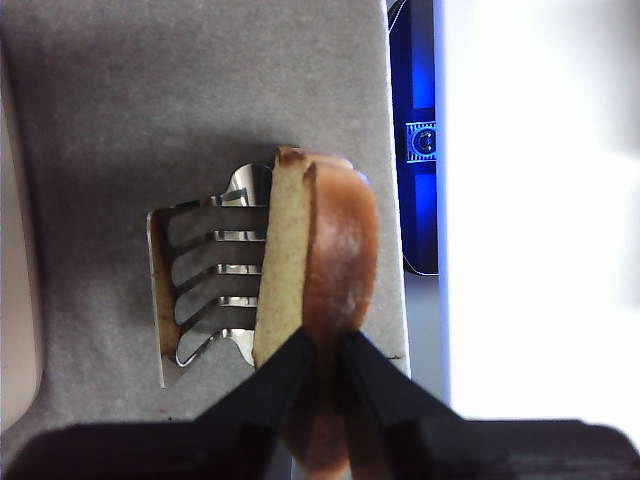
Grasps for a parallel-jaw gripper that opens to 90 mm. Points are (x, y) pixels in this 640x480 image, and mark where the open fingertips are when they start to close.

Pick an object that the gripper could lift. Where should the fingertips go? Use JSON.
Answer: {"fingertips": [[139, 299], [190, 299]]}

